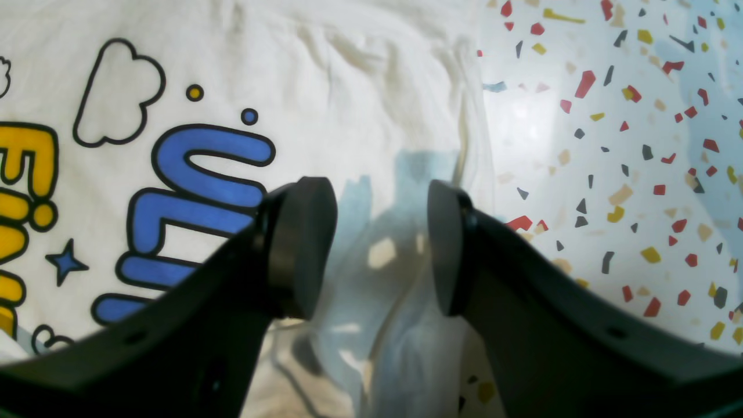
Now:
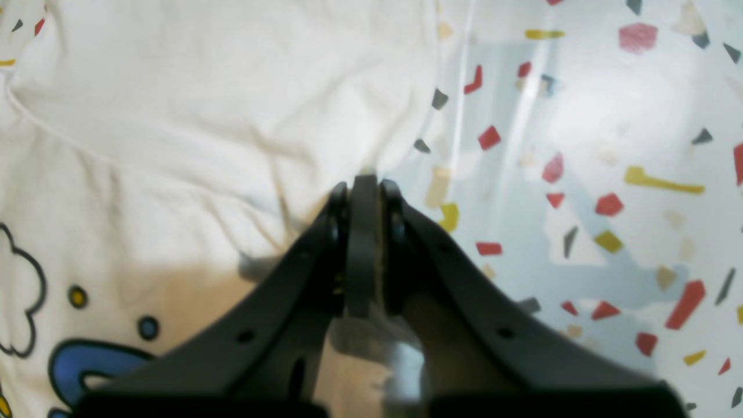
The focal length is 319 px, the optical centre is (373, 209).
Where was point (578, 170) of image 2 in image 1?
[524, 17]
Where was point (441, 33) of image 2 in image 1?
out of view
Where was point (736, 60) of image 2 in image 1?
out of view
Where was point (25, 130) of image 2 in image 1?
out of view
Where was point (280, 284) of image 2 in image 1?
on the gripper
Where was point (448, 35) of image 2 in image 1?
out of view
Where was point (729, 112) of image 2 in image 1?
out of view
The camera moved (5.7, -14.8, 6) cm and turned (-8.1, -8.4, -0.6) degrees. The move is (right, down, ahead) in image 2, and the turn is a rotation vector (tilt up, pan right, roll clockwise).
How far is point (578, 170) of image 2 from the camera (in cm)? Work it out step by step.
In image 1: (524, 17)
Lens distortion: small
Corrected for the turn = (524, 17) rotated by (8.1, 8.4, 0.6) degrees = (610, -71)
Shift in y = -71 − 170 = -241 px
Pixels from centre = -71 − 209 = -280 px
Depth = (focal length × move down − pixels from centre × move ahead) ÷ shift = (319 × (-14.8) − (-280) × 6) ÷ (-241) = (-4721.2 − (-1680)) ÷ (-241) = -3041.2 ÷ (-241) = 12.6 cm
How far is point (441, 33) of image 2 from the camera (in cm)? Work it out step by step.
In image 1: out of view, so can't triangulate
Depth ≈ 12.6 cm
